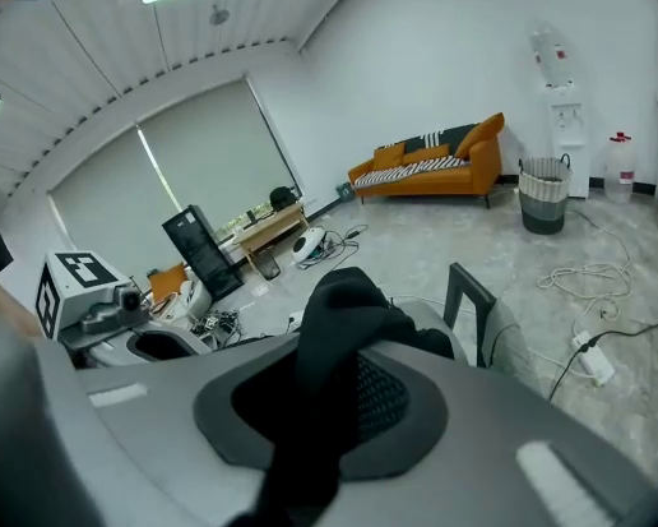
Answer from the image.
At which pixel can you see an orange sofa, and how far away, in metres? Answer NOT_FOUND if you can't see it. Answer: (432, 167), 1.6 metres
